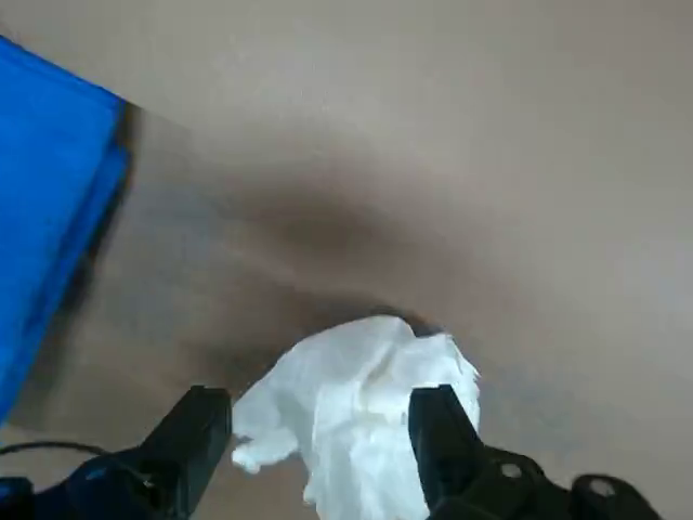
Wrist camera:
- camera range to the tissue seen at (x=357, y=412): 7.3 inches.
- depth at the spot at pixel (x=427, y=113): 7.6 inches.
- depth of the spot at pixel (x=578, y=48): 7.5 inches.
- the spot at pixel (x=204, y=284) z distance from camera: 8.2 inches.
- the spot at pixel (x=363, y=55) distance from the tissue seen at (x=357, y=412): 6.3 inches.
